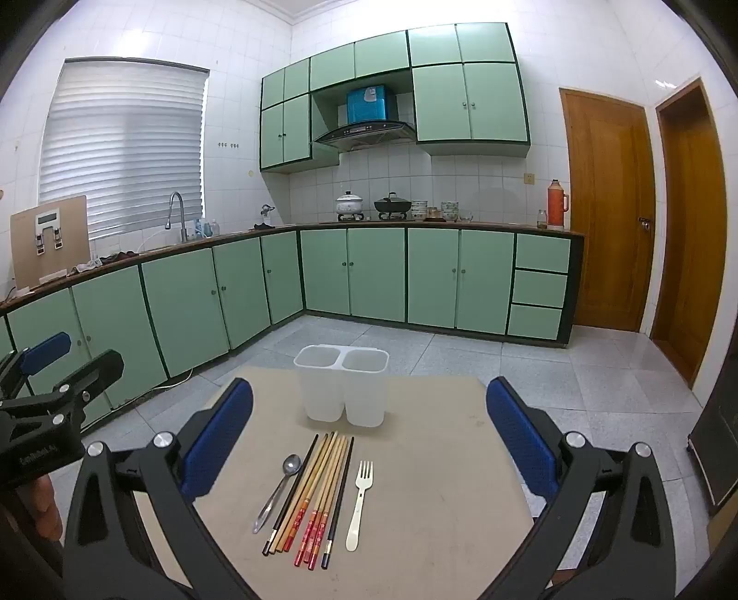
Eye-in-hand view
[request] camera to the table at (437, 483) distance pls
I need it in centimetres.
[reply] Somewhere near 33.3 centimeters.
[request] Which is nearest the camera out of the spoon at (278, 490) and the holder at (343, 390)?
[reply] Looks like the spoon.
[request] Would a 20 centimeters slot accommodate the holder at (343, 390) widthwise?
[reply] Yes
